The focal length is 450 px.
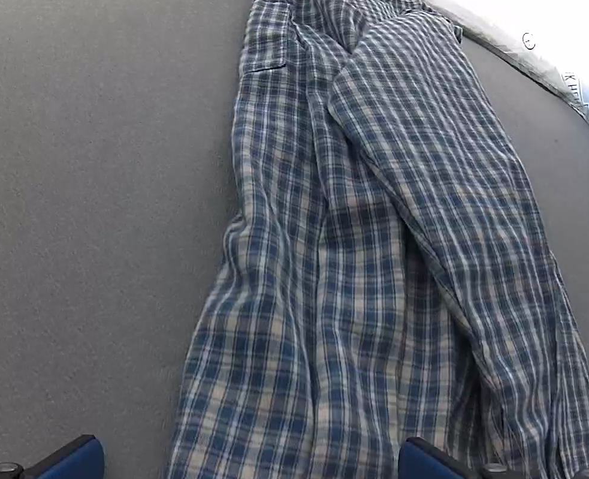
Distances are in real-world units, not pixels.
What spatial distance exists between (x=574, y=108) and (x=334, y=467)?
792 millimetres

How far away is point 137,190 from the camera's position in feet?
0.654

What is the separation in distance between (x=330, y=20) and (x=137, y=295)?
260 millimetres

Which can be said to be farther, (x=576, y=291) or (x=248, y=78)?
(x=576, y=291)

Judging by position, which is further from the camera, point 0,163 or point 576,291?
point 576,291

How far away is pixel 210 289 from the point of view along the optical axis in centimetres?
18.4

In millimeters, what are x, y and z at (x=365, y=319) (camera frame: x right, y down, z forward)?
(28, 31, 173)

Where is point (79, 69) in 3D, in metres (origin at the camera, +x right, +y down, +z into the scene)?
(-0.124, -0.109, 0.237)

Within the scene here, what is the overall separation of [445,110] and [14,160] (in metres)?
0.243

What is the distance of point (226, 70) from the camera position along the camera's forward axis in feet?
0.925

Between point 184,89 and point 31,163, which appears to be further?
point 184,89

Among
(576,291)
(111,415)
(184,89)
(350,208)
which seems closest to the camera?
(111,415)

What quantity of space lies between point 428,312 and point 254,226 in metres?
0.082

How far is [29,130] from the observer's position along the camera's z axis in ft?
0.647

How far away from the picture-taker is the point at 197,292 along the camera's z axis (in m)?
0.181

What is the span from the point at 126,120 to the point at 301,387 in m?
0.166

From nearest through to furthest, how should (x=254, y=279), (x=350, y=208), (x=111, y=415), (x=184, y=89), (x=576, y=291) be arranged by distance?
(x=111, y=415) < (x=254, y=279) < (x=350, y=208) < (x=184, y=89) < (x=576, y=291)

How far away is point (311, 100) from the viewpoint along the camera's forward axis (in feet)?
0.823

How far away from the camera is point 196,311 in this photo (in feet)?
0.577

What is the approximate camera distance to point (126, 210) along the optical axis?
0.191 m

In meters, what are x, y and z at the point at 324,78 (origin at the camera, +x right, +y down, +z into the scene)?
(0.020, -0.100, 0.264)

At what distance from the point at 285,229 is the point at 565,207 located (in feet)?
1.149

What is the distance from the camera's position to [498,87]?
1.668 ft
